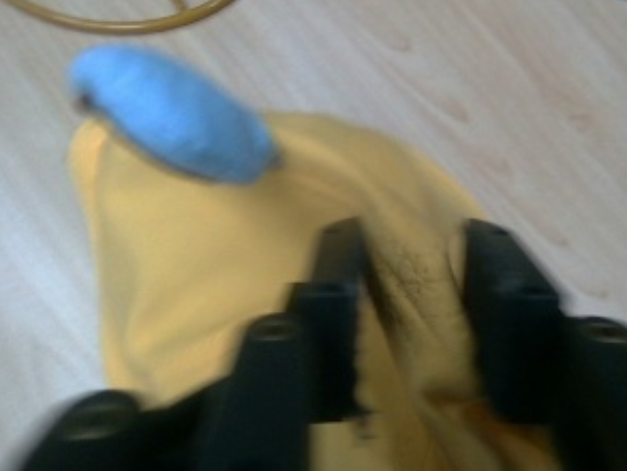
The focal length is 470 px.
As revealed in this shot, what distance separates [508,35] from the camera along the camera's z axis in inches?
10.19

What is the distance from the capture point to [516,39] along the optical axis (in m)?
0.259

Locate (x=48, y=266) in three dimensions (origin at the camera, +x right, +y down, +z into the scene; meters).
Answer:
(-0.111, 0.013, 0.209)

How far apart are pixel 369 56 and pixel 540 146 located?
10.5 centimetres

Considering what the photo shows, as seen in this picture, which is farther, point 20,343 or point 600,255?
point 600,255

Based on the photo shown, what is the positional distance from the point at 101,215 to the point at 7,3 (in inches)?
4.95

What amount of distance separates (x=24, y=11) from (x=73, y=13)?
21mm

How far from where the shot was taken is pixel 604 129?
24.9 cm

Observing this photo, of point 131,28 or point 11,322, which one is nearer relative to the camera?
point 11,322

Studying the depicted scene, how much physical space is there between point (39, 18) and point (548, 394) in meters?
0.267

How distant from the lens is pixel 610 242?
23.3cm

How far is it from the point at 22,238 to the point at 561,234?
0.833 ft

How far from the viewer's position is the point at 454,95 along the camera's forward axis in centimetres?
24.6

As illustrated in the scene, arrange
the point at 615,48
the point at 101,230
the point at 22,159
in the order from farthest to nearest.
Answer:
the point at 615,48 > the point at 22,159 > the point at 101,230

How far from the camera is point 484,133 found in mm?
242

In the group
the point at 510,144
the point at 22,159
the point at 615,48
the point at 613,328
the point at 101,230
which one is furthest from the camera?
the point at 615,48

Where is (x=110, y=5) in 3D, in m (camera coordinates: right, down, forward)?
(-0.100, -0.114, 0.242)

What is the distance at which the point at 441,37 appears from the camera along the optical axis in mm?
254

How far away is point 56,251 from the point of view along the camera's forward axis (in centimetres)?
21.1

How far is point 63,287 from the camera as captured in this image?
0.208m

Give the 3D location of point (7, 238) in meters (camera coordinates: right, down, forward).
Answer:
(-0.128, 0.001, 0.211)

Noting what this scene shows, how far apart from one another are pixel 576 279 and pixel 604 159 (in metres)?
0.073

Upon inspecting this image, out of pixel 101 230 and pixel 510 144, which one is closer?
pixel 101 230
